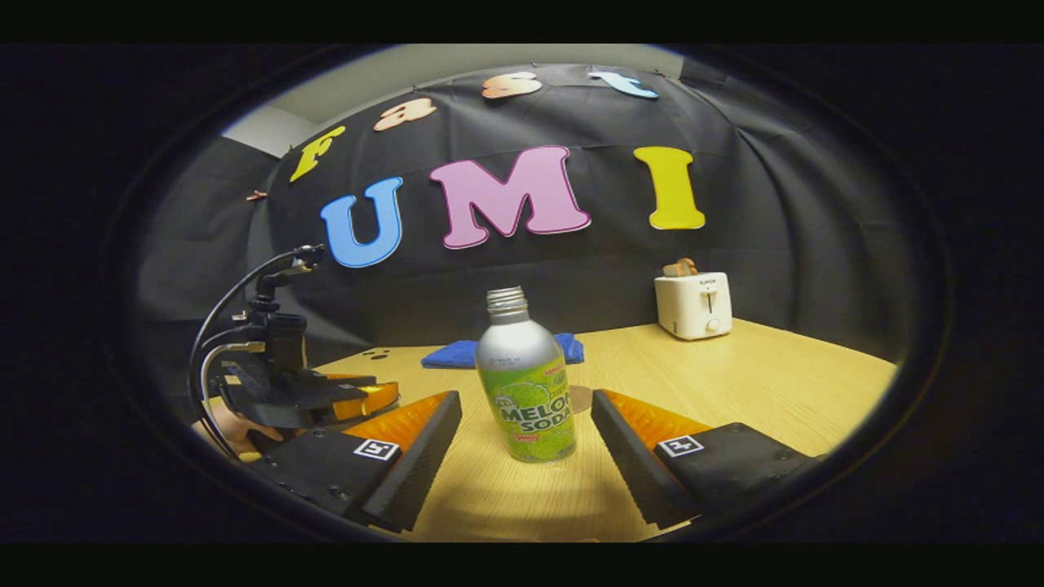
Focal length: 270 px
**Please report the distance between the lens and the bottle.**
17.3 cm

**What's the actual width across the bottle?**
6.1 cm

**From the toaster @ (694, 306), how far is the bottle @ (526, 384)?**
44.8 cm

